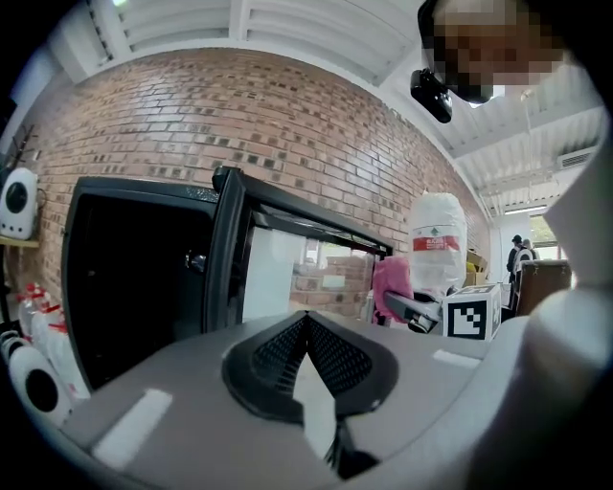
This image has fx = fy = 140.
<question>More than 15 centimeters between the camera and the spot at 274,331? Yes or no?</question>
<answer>no</answer>
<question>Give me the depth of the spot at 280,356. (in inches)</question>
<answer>Depth: 2.7 inches.</answer>
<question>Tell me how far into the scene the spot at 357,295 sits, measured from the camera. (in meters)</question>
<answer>0.283 meters or so.</answer>
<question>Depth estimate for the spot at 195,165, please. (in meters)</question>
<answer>0.459 meters or so.</answer>
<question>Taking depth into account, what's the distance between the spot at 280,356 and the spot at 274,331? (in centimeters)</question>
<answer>I get 1.7 centimeters.</answer>
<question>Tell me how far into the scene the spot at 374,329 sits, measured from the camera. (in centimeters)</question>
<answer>The camera is 6.7 centimeters from the spot at 374,329.</answer>
